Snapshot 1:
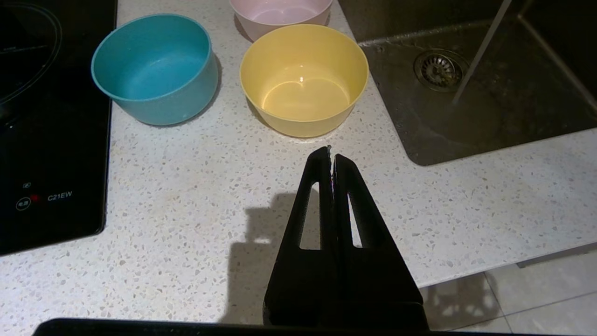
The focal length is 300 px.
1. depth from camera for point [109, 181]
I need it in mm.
275
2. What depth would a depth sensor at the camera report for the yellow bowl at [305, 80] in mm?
321
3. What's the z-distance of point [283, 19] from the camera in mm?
374
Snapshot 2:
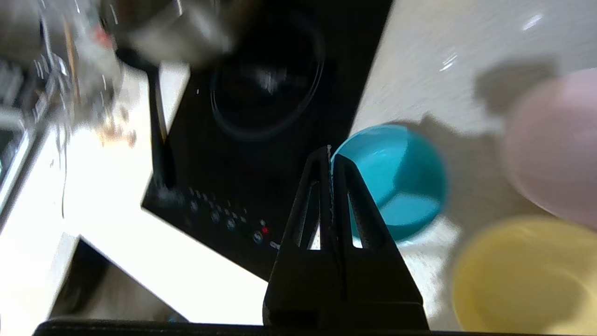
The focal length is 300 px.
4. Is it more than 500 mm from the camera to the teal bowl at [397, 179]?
No
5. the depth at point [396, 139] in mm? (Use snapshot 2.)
297
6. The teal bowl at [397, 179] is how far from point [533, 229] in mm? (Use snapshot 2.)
119
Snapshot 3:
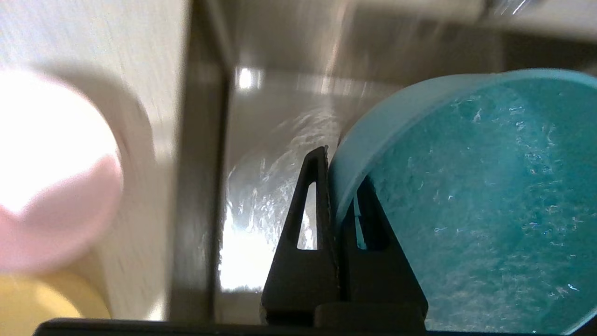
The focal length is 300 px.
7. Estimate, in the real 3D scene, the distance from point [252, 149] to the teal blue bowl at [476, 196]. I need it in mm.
345
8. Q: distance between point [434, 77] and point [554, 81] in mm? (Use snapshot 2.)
103
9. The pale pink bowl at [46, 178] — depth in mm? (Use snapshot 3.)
218
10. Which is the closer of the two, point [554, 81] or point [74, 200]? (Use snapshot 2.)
point [554, 81]
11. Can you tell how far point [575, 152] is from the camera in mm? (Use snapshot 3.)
121
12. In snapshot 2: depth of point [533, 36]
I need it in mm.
291
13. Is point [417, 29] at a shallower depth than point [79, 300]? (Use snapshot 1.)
No
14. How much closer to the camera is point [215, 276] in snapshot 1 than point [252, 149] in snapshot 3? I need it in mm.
215
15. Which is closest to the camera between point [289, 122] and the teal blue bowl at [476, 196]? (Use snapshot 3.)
teal blue bowl at [476, 196]
